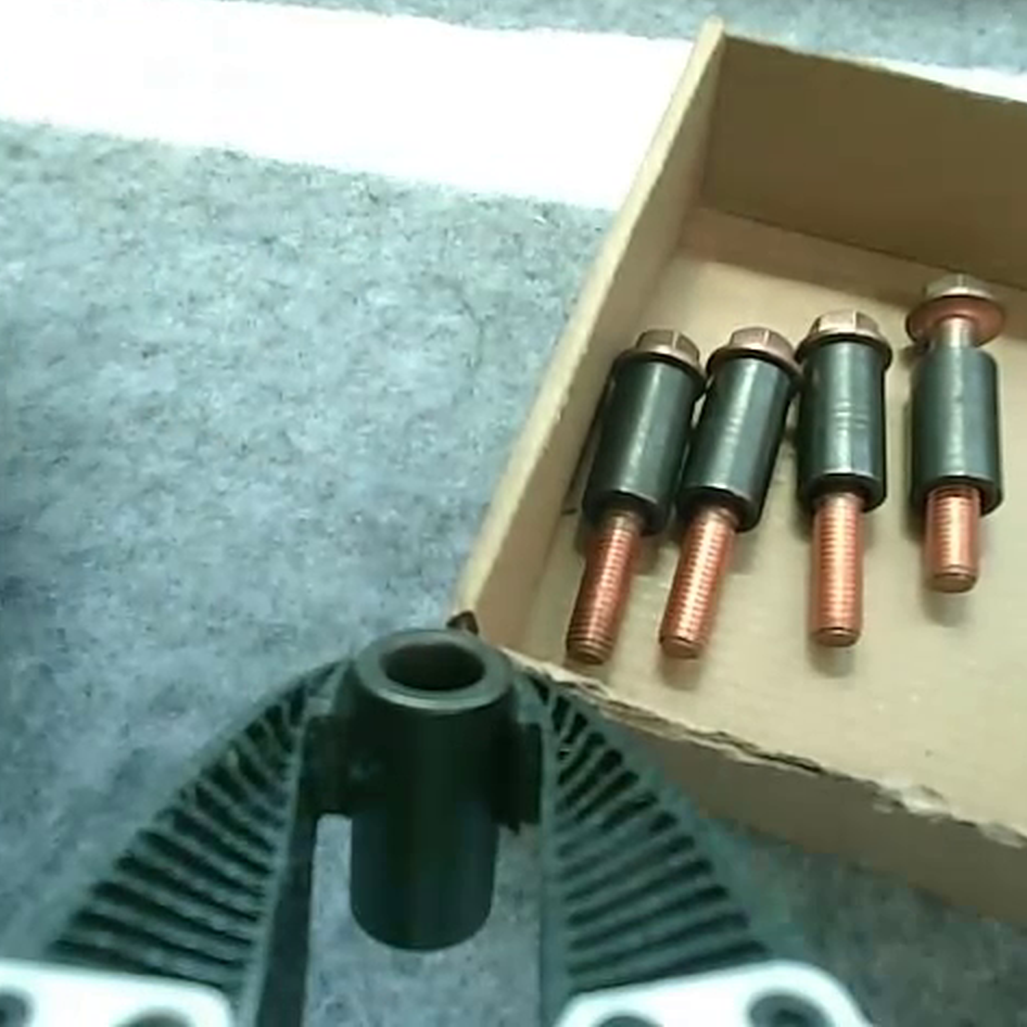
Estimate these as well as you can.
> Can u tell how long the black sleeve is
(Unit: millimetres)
39 mm.
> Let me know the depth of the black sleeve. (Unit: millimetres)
113 mm.
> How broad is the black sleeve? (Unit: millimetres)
22 mm.
